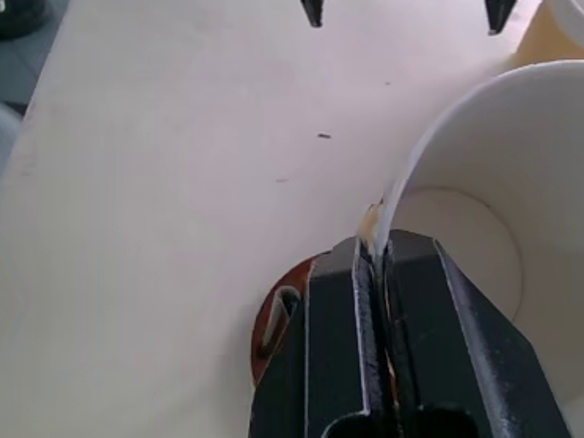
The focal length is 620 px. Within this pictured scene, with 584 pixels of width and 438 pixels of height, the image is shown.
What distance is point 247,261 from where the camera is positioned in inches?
12.32

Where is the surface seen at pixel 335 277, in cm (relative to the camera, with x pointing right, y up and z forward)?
(0.6, -0.7, 8.0)

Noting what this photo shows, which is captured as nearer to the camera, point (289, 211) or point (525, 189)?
point (525, 189)

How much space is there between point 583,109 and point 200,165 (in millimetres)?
247

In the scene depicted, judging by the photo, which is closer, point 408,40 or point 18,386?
point 18,386

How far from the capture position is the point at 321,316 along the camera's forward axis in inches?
2.88

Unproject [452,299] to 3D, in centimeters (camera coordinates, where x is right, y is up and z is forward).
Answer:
(1.8, -0.9, 7.0)

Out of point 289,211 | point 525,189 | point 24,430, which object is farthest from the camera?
point 289,211

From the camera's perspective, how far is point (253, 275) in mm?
311

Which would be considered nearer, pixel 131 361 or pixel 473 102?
pixel 473 102

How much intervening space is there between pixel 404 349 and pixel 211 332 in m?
0.237

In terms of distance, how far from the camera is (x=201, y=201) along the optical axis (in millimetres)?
322

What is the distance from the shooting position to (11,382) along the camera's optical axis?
0.894 ft

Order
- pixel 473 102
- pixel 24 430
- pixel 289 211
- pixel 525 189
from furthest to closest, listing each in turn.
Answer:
pixel 289 211, pixel 24 430, pixel 525 189, pixel 473 102

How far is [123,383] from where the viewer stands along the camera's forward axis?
0.916 feet

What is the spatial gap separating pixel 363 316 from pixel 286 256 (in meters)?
0.245

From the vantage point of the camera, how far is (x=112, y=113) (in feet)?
1.091

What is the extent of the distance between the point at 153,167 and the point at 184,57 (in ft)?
0.236

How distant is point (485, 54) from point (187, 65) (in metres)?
0.189

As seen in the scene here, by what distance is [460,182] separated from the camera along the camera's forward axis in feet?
0.488

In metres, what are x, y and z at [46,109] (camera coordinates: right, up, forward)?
(-0.126, 0.057, 0.327)

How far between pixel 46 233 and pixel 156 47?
0.123m

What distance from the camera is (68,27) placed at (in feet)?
1.149
